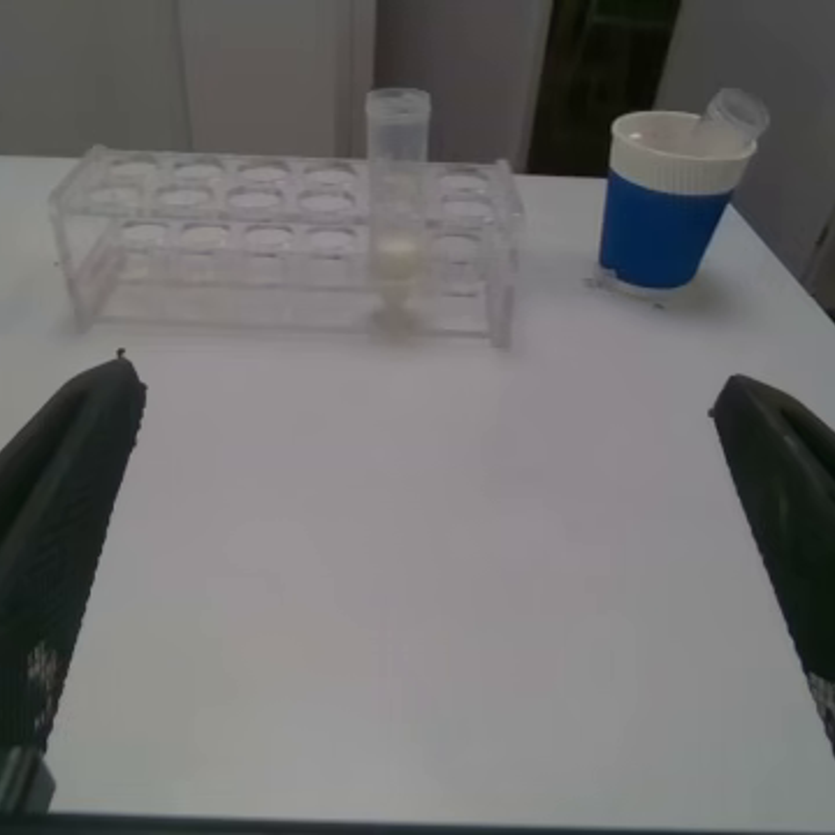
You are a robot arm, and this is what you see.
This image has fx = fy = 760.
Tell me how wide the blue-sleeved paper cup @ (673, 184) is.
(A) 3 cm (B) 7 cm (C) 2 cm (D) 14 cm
B

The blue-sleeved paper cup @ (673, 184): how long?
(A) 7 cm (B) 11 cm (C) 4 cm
B

